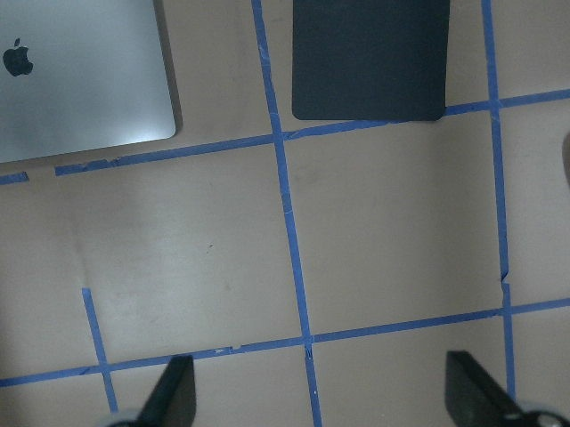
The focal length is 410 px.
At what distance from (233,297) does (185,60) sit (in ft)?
0.875

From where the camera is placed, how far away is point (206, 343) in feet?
1.593

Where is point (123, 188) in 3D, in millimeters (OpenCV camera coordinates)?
(-186, -25, 457)

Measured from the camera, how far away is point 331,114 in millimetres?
445

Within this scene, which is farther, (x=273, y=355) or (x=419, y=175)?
(x=273, y=355)

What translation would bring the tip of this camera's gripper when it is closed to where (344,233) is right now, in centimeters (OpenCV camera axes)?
(5.0, -3.4, 30.6)

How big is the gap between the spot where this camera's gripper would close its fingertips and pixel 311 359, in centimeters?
35.0

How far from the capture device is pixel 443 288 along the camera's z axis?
47.6 centimetres

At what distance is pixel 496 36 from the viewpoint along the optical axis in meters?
0.435

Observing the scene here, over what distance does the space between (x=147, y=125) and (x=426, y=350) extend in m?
0.410

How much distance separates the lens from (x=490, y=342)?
48.7 centimetres

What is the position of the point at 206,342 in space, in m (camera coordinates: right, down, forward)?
(-0.099, 0.156, 0.485)

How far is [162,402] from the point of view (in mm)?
115

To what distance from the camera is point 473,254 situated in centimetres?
47.0

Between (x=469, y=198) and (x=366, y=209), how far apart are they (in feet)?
0.381

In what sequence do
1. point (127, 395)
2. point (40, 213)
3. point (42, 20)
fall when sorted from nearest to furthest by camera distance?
point (42, 20) < point (40, 213) < point (127, 395)

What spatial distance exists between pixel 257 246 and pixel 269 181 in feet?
0.247

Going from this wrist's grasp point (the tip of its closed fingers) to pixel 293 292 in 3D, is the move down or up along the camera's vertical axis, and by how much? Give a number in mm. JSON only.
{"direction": "down", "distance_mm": 34}

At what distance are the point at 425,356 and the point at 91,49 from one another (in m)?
0.507

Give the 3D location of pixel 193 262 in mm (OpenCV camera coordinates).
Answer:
(-110, 60, 470)

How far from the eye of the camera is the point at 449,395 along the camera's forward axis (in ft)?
0.472

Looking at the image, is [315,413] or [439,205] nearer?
[439,205]

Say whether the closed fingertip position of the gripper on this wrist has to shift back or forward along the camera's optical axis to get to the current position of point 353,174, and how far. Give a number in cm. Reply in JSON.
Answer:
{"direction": "forward", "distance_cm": 29.6}

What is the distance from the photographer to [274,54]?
435mm

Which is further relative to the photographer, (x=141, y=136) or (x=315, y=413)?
(x=315, y=413)

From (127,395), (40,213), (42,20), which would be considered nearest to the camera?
(42,20)

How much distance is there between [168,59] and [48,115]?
144mm
